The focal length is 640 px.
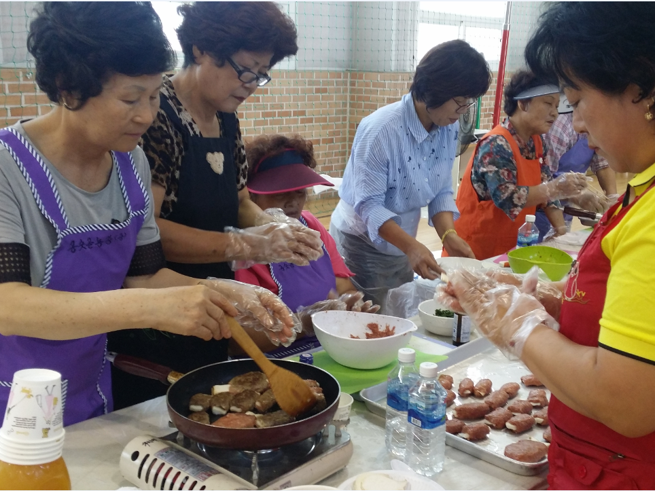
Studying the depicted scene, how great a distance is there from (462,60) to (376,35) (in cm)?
503

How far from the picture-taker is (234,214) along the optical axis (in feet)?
7.60

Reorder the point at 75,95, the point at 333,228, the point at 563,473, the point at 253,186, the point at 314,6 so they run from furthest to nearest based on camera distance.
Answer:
the point at 314,6 → the point at 333,228 → the point at 253,186 → the point at 75,95 → the point at 563,473

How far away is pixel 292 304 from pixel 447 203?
1.12 meters

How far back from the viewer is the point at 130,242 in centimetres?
172

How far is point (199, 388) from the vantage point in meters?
1.53

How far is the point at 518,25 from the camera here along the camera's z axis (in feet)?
29.3

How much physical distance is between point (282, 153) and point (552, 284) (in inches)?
52.9

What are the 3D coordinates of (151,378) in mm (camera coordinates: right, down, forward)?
(-505, 384, 1866)

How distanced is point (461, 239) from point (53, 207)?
2.01 m

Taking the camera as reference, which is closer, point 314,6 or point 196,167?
point 196,167

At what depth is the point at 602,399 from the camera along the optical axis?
0.98 metres

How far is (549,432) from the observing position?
1.53 meters

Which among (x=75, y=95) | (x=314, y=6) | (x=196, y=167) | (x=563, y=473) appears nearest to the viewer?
(x=563, y=473)

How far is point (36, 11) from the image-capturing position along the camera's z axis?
1.55 meters

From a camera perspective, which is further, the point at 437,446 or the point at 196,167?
the point at 196,167

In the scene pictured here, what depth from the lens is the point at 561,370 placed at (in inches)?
41.2

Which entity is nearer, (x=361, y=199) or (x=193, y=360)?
(x=193, y=360)

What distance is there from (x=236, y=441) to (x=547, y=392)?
3.15ft

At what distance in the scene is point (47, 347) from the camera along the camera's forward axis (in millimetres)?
1594

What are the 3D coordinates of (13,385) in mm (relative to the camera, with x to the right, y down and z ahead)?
(-438, 196, 916)

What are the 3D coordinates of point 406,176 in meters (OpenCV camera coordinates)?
(0.38, -0.33, 3.03)

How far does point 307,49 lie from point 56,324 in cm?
618
